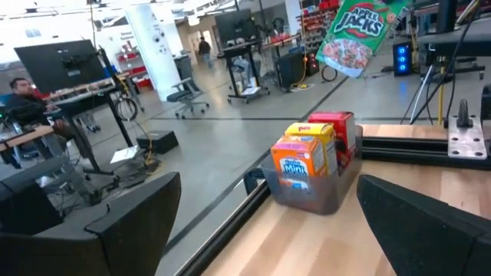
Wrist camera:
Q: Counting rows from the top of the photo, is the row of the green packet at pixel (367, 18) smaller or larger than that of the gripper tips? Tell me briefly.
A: The row number is smaller for the green packet at pixel (367, 18).
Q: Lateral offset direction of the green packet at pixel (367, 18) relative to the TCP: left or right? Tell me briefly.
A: Right, I think.
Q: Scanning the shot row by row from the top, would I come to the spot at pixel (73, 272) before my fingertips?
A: No.
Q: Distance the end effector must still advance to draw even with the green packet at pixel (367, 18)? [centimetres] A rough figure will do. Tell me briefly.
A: Roughly 28 cm.
